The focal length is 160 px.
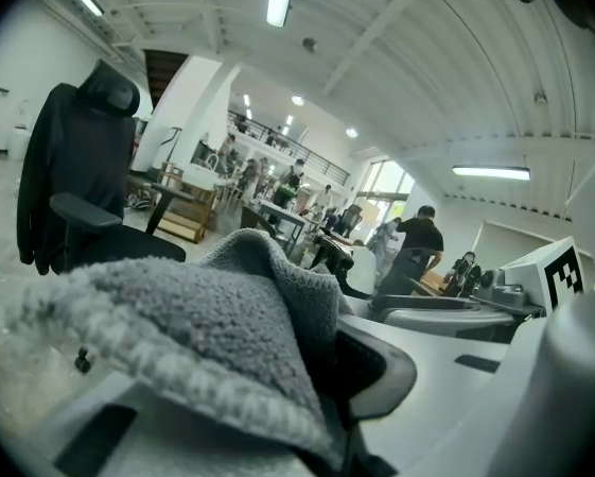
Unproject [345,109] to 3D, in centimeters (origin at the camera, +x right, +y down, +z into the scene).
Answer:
(80.8, -218.1, 222.2)

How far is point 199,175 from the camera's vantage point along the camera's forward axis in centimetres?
156.8

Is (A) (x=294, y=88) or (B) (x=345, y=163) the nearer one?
(A) (x=294, y=88)

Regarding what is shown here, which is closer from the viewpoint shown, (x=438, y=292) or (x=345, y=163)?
(x=438, y=292)

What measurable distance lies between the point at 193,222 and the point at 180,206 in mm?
429

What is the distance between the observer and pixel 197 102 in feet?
5.501

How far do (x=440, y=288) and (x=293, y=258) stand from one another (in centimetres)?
310.3

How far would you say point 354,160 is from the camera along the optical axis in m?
4.822

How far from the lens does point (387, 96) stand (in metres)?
1.610

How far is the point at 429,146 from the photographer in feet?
6.872

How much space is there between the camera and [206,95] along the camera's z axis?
167.4 centimetres

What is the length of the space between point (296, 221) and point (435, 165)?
306.9cm

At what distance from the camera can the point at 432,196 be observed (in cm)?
326.0

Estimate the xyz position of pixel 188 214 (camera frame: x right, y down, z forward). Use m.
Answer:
(-1.526, -0.334, 1.984)

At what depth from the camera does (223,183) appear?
1.959m

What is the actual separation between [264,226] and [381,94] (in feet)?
8.054

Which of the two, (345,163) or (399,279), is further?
(345,163)
